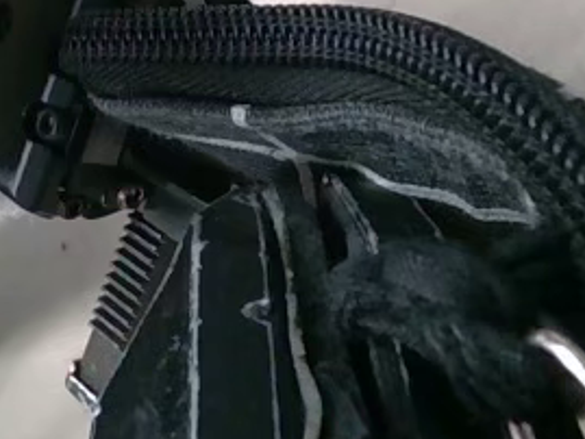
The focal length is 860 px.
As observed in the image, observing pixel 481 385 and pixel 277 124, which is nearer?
pixel 481 385

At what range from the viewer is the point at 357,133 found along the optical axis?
0.260 ft

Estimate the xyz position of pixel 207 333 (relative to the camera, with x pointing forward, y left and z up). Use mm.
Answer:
(64, 6, -8)

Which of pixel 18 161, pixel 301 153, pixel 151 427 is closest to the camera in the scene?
pixel 151 427

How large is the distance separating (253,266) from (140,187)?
6.1 cm

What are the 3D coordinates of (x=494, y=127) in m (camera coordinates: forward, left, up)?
(0.069, -0.016, 0.007)

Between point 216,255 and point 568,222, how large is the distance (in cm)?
2.7

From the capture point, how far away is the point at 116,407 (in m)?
0.064

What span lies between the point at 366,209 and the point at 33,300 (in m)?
0.211

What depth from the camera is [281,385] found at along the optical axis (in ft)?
0.201

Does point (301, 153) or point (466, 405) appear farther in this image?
point (301, 153)

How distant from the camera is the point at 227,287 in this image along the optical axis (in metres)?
0.067

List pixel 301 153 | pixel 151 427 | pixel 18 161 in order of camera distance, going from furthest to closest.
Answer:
pixel 18 161 → pixel 301 153 → pixel 151 427

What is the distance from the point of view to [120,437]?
2.44 inches

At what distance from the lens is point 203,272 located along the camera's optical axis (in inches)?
2.70

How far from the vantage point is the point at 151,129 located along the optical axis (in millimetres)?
113

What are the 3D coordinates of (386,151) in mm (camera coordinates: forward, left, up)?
(78, -8, 6)

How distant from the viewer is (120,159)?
0.125 metres

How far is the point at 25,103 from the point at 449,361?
85mm

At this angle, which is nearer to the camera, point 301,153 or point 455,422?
point 455,422

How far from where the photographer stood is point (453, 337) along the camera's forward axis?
0.064 metres
